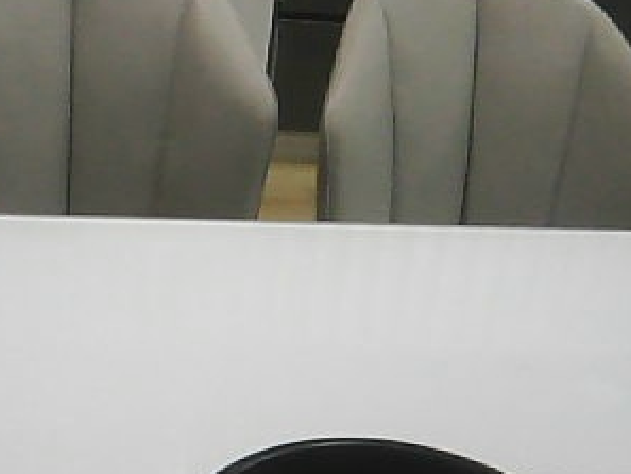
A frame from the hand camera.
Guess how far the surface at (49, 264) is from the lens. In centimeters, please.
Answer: 79 cm
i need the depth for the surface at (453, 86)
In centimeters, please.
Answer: 141 cm
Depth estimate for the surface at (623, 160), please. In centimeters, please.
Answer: 138 cm
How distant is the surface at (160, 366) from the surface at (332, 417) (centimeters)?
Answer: 12 cm
